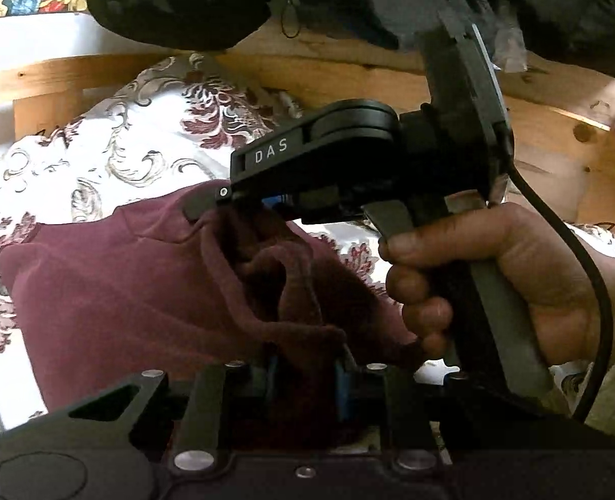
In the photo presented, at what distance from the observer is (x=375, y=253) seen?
1.040ft

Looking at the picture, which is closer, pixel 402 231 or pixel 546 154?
pixel 402 231

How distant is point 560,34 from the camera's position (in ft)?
0.892

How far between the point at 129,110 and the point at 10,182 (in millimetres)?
187

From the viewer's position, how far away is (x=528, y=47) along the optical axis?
1.081ft

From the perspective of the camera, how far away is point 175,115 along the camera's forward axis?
0.446m

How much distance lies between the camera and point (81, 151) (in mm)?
403

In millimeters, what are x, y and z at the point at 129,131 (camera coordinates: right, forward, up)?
(-225, 430, 151)

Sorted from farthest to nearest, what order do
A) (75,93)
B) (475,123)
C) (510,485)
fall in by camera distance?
1. (75,93)
2. (475,123)
3. (510,485)

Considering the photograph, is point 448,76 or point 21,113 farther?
point 21,113

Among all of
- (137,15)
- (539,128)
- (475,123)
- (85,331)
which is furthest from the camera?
(539,128)

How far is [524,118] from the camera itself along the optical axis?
15.08 inches

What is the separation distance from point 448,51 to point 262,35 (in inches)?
19.03

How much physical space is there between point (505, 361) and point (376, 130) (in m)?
0.114

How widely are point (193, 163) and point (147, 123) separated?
10.7 cm

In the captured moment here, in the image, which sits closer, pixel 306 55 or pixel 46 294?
pixel 46 294

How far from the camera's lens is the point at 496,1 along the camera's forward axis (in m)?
0.289

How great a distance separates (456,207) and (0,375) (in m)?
0.306

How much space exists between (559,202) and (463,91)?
344 millimetres

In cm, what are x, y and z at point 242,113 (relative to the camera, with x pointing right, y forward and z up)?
(-8.4, 46.9, 17.7)

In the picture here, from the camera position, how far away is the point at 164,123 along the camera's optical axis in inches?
17.26

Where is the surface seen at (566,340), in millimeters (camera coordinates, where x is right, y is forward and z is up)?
(118, 141, -40)

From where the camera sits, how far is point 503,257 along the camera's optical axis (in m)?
0.154
